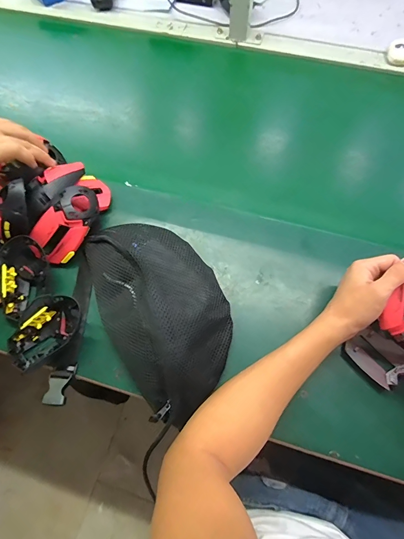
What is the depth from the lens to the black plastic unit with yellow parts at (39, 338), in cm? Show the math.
Edge pixels: (13, 362), (75, 300)
True span across the view ≈ 11.8 cm
Apparent span = √((75 - 13)² + (362 - 300)²) = 88 px
Focal length ≈ 320 px
Distance = focal length · true span / apparent span = 320 · 11.8 / 88 = 42.9 cm
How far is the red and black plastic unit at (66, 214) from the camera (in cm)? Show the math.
Edge pixels: (102, 181), (46, 258)
True span across the view ≈ 14.1 cm
Apparent span = √((102 - 46)² + (258 - 181)²) = 95 px
Distance = focal length · true span / apparent span = 320 · 14.1 / 95 = 47.5 cm
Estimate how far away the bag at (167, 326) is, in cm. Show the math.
Edge pixels: (92, 235), (186, 423)
True span across the view ≈ 27.7 cm
Apparent span = √((186 - 92)² + (423 - 235)²) = 210 px
Distance = focal length · true span / apparent span = 320 · 27.7 / 210 = 42.2 cm
